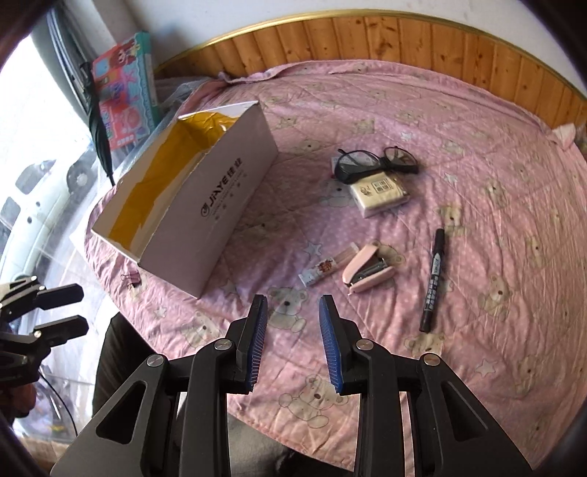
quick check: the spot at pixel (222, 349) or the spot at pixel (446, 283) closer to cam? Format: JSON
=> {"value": "spot at pixel (222, 349)"}
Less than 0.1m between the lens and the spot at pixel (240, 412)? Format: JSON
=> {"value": false}
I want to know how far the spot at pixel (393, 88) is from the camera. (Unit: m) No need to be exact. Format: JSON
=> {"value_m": 0.43}
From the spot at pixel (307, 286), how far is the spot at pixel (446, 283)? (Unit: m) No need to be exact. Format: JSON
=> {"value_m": 0.17}
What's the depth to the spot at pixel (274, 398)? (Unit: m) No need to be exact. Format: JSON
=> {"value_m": 0.20}
